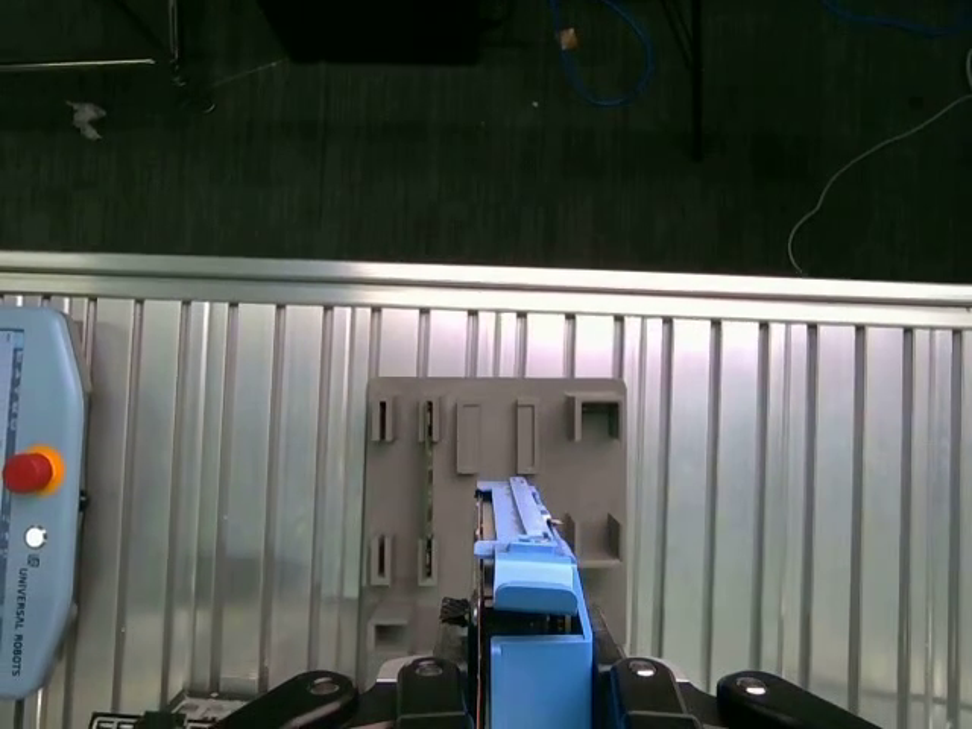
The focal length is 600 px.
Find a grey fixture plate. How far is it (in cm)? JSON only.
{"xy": [404, 457], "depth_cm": 47.9}
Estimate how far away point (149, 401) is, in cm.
49.0
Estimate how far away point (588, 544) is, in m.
0.467
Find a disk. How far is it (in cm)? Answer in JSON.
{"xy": [523, 555], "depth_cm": 13.9}
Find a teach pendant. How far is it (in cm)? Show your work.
Location: (29, 517)
Opposite edges: (43, 307), (43, 684)
Span in the image = 684 - 307 = 377 px
Physical span: about 28.4 cm
Depth = focal length * physical span / span in the image = 600 * 28.4 / 377 = 45.2 cm
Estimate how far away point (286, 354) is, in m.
0.490
